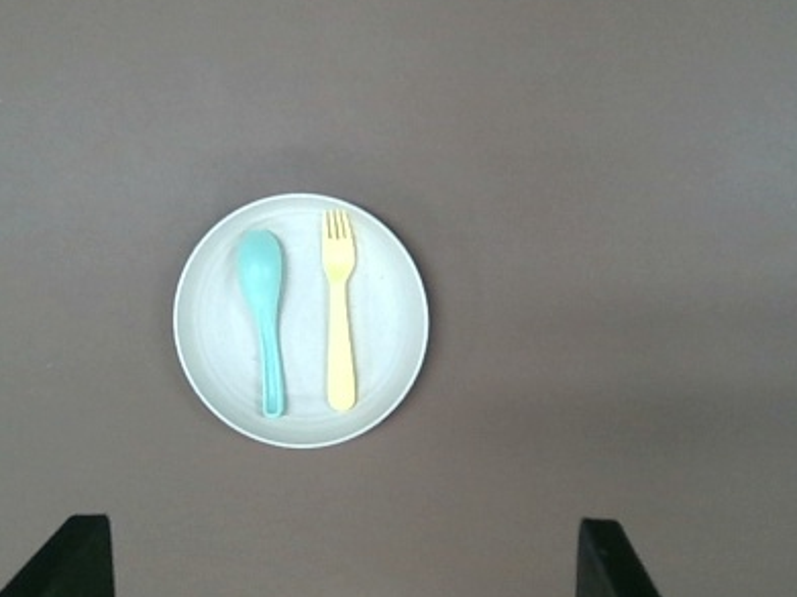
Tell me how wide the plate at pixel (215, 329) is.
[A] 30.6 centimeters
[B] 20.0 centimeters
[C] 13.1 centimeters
B
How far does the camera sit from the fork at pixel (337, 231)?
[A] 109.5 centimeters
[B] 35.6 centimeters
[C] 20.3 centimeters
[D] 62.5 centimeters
D
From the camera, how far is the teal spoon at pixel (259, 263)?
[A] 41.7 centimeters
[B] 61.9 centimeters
B
